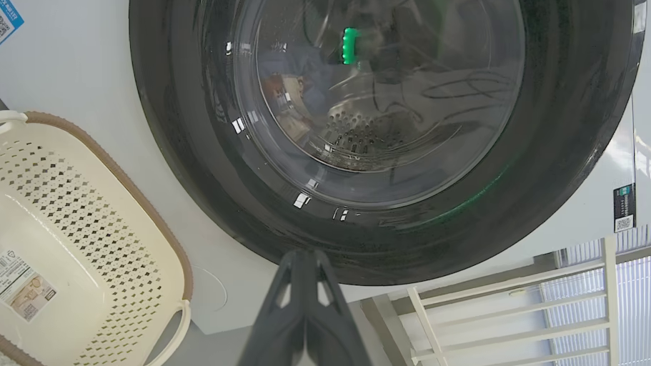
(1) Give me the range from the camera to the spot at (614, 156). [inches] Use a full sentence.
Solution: From where the picture was taken, the spot at (614, 156) is about 13.8in away.
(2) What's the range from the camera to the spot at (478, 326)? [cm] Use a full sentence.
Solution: The range from the camera to the spot at (478, 326) is 153.6cm.
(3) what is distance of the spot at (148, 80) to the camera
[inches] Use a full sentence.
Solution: From where the picture was taken, the spot at (148, 80) is about 13.2in away.
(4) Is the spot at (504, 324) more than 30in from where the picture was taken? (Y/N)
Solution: Y
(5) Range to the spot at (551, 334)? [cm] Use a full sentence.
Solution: The spot at (551, 334) has a depth from the camera of 142.1cm.
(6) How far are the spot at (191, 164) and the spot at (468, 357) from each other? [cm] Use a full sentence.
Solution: Going straight from the spot at (191, 164) to the spot at (468, 357) covers 169.5cm.
